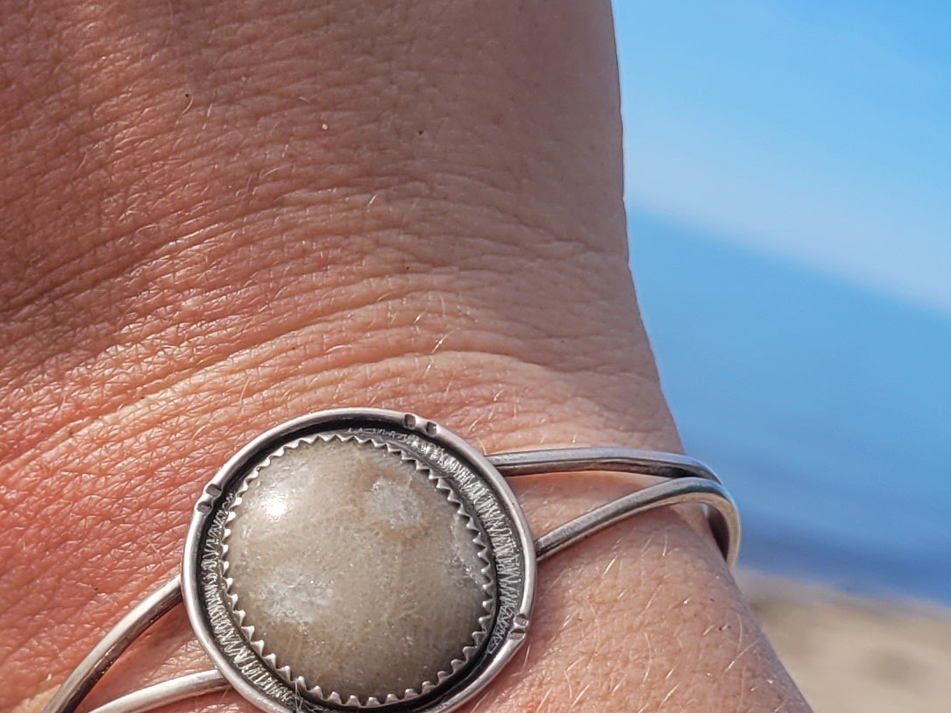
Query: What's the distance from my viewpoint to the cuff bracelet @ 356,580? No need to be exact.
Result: 205 mm
